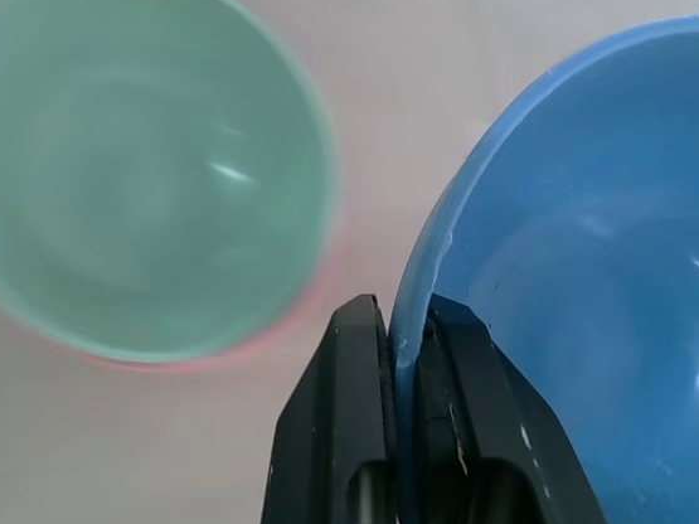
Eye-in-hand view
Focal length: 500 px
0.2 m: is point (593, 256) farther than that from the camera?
no
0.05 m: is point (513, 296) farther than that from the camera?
yes
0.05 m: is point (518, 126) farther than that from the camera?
yes
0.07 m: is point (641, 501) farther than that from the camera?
yes
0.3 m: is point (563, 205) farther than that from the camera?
no
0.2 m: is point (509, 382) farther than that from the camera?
no
